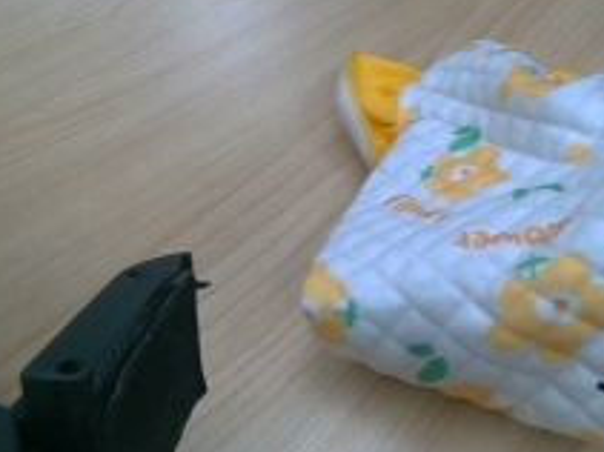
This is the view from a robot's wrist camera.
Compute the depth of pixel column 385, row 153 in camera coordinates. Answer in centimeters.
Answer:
24.6 centimeters
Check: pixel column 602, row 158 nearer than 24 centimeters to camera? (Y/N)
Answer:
Y
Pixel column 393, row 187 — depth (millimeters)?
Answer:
213 millimeters
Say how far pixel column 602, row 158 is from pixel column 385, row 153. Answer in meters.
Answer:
0.092 meters
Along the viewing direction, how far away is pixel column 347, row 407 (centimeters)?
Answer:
19.8 centimeters
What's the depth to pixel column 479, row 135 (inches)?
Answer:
8.6 inches
